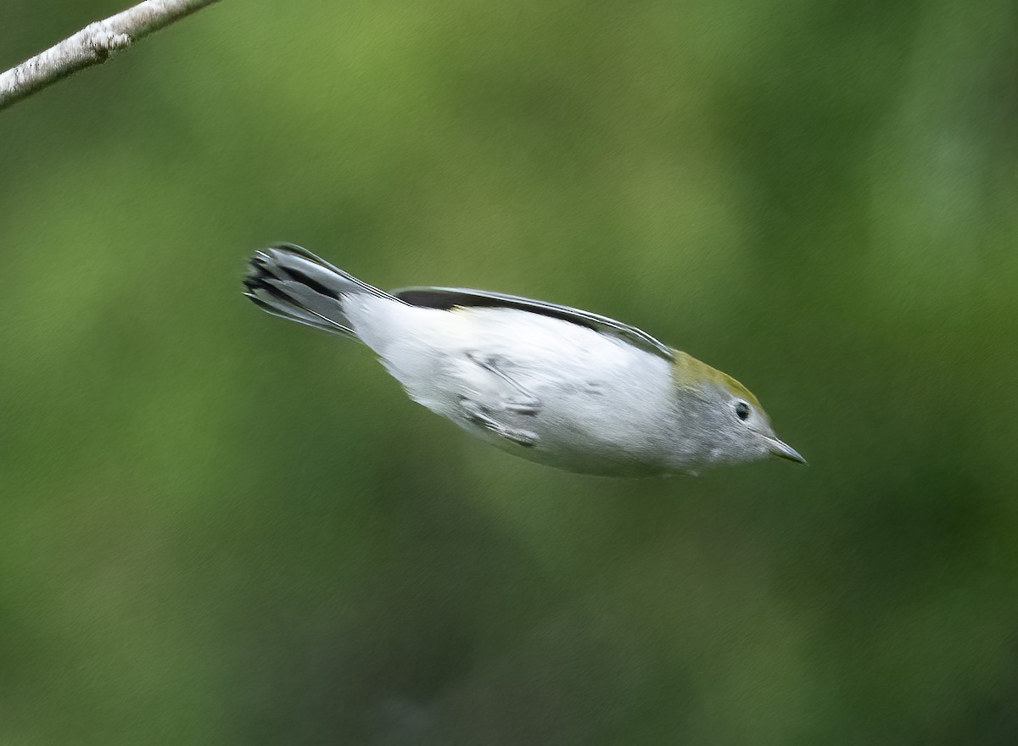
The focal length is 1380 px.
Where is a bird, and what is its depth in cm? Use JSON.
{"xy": [533, 370], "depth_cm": 26.8}
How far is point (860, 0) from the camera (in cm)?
36.9
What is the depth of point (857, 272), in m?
0.374
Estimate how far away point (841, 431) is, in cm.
36.8
